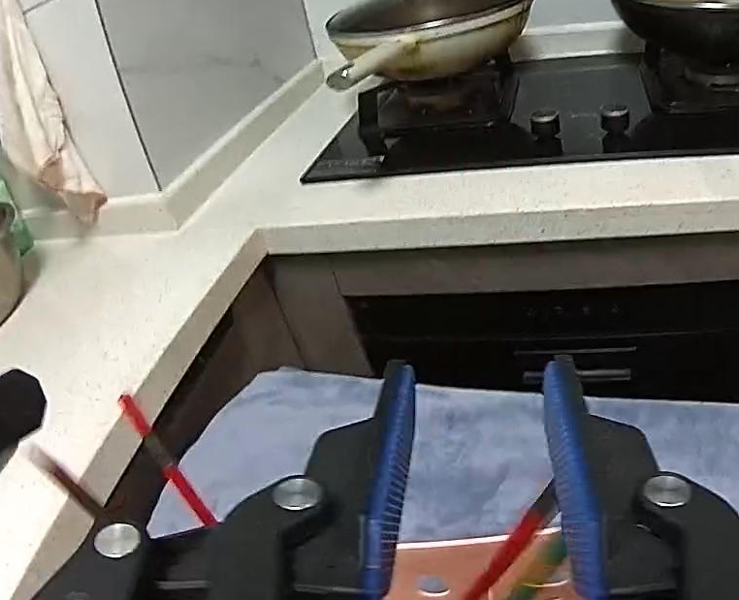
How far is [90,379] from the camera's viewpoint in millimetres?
582

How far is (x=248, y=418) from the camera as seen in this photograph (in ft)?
1.873

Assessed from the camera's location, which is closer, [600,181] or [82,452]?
[82,452]

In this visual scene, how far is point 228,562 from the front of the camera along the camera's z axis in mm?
72

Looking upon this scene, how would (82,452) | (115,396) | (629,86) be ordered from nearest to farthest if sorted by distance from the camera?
1. (82,452)
2. (115,396)
3. (629,86)

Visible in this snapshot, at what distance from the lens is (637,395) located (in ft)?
2.565

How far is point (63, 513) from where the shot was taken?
44.8cm

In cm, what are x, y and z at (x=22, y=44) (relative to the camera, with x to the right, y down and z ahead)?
(-49.3, -32.3, 67.1)

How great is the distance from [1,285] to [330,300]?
18.43 inches

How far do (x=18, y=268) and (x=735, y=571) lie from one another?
0.901m

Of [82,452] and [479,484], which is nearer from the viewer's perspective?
[479,484]

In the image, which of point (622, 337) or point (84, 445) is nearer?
point (84, 445)

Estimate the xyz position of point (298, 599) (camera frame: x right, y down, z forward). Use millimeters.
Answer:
(-11, 39, 71)

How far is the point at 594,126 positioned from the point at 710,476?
528mm

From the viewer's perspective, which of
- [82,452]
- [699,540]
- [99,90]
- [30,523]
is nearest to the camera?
[699,540]

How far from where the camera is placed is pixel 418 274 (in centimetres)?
74.3

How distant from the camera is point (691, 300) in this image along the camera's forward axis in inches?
25.80

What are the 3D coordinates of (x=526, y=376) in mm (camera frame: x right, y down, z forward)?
(215, 109, 814)

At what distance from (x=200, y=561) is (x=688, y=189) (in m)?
0.642

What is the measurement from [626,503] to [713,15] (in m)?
0.755

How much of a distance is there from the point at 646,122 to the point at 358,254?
0.420 metres

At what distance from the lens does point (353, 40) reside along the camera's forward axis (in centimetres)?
78.7

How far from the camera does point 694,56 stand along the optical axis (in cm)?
69.8
